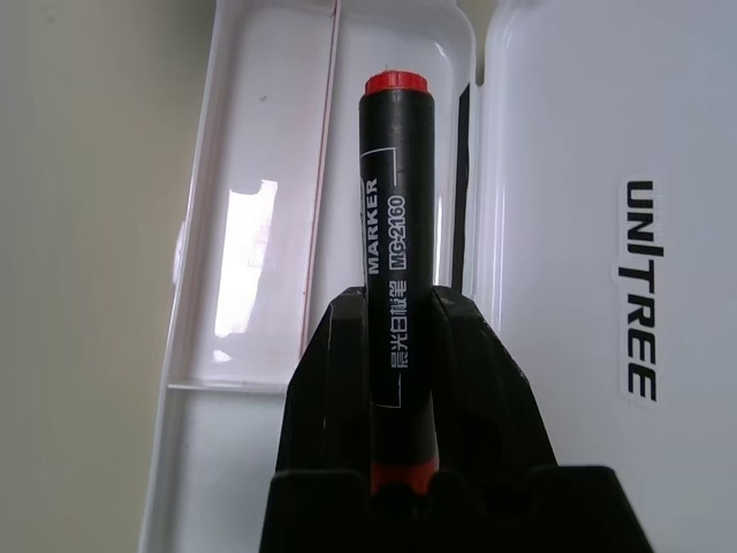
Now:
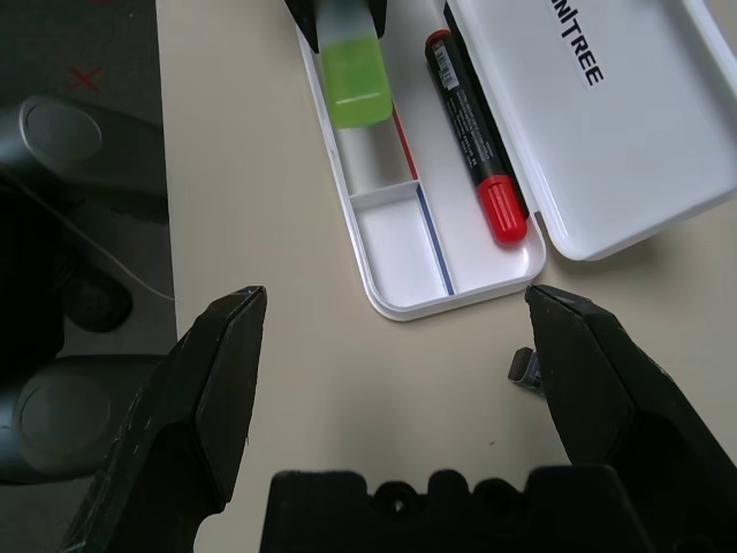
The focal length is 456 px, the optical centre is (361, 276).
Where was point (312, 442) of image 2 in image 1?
out of view
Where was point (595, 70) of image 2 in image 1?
[648, 375]
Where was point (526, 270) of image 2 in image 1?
out of view
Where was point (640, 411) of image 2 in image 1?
on the gripper
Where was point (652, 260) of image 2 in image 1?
out of view
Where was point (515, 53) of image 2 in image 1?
[534, 237]
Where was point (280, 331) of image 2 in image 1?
out of view
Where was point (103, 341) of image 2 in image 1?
out of view
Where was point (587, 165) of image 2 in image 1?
hidden
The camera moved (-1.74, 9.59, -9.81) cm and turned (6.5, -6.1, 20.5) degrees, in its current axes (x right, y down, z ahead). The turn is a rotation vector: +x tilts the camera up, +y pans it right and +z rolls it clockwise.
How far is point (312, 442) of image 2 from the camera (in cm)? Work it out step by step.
Match in image 1: out of view, so can't triangulate
Depth ≈ 20.0 cm
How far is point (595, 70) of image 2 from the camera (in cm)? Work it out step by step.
Match in image 1: (648, 375)
Lens distortion: small
Without the rotation = (648, 375) rotated by (-6.5, 6.1, -20.5) degrees = (755, 311)
Shift in y = 311 - 70 = 241 px
Pixels from centre = 311 - 276 = 35 px
Depth = (focal length × move down - pixels from centre × move ahead) / shift = (456 × 9.59 - 35 × (-9.81)) / 241 = (4373.04 - (-343.35)) / 241 = 4716.39 / 241 = 19.6 cm
